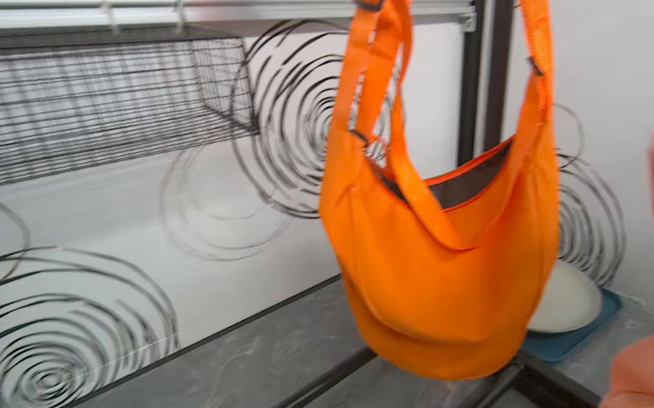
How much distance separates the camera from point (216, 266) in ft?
2.236

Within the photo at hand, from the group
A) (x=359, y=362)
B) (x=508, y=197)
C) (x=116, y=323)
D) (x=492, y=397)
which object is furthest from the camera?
(x=116, y=323)

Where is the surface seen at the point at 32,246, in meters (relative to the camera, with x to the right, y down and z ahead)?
(-0.328, 0.050, 0.562)

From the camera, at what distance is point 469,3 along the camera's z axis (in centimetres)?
75.6

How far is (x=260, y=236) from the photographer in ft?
2.315

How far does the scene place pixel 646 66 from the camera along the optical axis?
1.762 ft

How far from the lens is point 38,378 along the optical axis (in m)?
0.595

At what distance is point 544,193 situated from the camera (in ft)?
1.134

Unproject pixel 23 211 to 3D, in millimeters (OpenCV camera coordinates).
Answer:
(-327, 11, 548)

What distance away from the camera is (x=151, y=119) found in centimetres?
57.1

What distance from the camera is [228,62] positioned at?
0.603 m

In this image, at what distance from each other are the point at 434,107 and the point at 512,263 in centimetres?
50.6

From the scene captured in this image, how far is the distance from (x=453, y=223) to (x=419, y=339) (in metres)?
0.123

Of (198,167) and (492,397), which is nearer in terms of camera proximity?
(492,397)

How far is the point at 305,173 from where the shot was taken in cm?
71.6

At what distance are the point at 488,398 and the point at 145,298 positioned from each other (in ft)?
1.583

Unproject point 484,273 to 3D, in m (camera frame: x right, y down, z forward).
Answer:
(0.159, 0.066, 0.386)

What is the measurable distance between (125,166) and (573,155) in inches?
27.23

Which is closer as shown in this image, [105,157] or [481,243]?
[481,243]

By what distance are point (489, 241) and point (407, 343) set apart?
133 millimetres

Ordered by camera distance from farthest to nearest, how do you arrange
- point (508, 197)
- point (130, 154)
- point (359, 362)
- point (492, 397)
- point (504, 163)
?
point (130, 154) > point (359, 362) > point (492, 397) > point (504, 163) > point (508, 197)

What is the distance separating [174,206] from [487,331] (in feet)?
1.481

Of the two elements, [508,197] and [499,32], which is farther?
[499,32]
